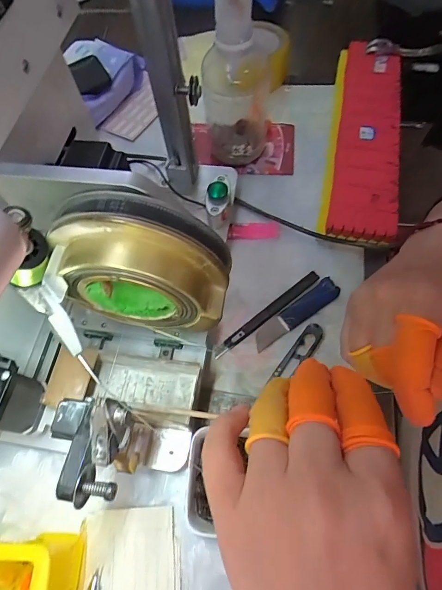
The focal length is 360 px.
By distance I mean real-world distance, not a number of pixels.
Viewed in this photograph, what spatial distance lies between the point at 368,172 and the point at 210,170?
0.189 m

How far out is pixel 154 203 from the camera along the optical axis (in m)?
0.203

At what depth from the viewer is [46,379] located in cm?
30.8

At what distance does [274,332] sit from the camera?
370mm

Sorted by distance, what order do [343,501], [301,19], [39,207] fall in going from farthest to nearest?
[301,19]
[39,207]
[343,501]

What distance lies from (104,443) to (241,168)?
1.219 feet

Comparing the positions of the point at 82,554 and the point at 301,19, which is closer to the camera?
the point at 82,554

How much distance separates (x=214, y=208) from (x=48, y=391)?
240mm

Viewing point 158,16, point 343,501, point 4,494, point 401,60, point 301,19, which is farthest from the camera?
point 301,19

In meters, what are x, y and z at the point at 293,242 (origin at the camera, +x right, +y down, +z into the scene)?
(0.085, -0.061, 0.419)

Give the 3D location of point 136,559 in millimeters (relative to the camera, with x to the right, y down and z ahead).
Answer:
(-69, 214, 291)

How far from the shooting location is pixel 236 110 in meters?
0.455

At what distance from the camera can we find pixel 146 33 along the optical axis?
0.941ft

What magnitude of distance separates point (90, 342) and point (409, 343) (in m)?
0.290

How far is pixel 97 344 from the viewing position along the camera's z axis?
0.359m

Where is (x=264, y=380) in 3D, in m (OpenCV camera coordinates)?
(0.043, 0.084, 0.353)

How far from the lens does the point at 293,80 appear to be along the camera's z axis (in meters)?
0.520

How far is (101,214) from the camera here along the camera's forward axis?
0.635ft

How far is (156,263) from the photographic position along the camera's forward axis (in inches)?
8.00

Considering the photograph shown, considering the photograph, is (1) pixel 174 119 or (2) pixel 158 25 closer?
(2) pixel 158 25

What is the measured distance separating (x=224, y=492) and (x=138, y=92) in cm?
56.2

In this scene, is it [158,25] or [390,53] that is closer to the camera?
[158,25]

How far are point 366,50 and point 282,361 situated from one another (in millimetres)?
454
